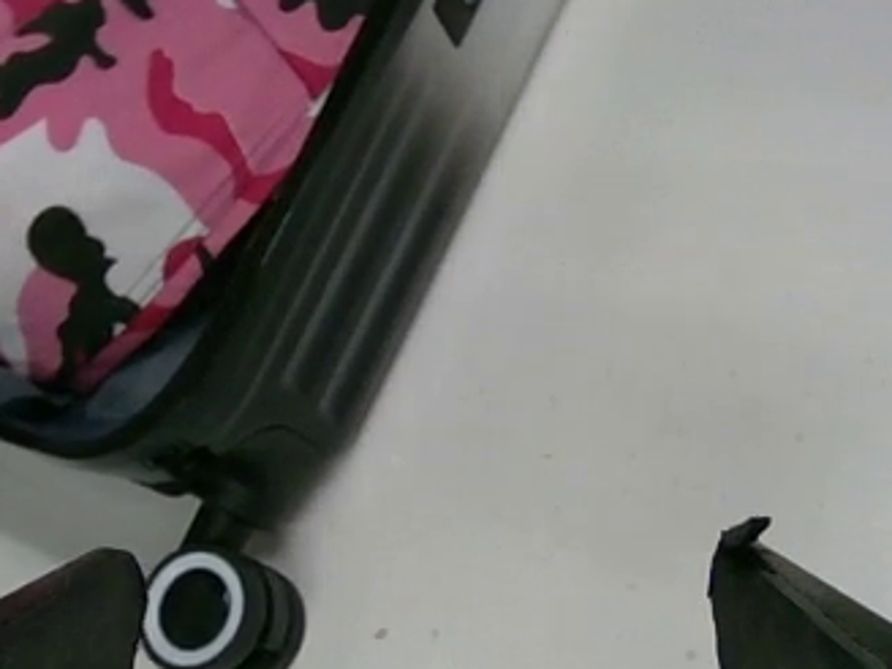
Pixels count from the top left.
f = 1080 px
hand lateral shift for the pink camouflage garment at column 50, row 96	17.4 centimetres left
